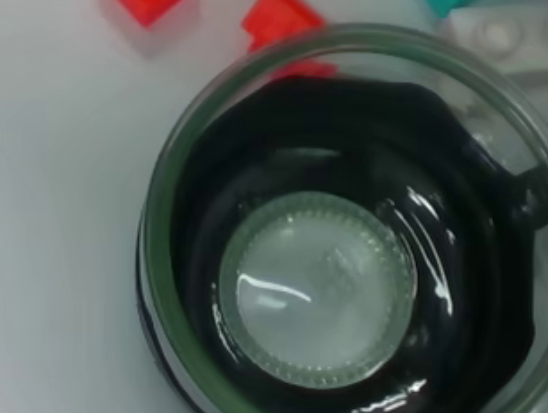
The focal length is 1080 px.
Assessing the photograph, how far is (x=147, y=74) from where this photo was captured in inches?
8.92

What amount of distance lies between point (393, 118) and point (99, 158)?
6.1 cm

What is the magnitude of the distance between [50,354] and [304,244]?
0.175ft

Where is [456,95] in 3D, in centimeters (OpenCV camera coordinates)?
(3.3, -2.0, 19.5)

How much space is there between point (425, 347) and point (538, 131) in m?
0.05

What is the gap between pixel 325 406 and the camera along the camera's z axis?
0.20 m

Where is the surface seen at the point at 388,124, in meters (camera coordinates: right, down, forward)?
(0.021, -0.015, 0.202)

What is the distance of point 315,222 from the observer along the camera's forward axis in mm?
213

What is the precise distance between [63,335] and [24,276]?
14mm

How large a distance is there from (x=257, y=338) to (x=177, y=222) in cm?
3.3

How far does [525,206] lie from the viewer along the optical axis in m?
0.19

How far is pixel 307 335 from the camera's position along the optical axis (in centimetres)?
20.8

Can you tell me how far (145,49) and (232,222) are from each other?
0.151 ft

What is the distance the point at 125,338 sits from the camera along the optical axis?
0.21 meters

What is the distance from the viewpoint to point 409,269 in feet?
0.69

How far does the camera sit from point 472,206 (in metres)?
0.20

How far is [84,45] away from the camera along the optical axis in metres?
0.23

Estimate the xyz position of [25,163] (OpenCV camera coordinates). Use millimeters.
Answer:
(-50, -9, 218)
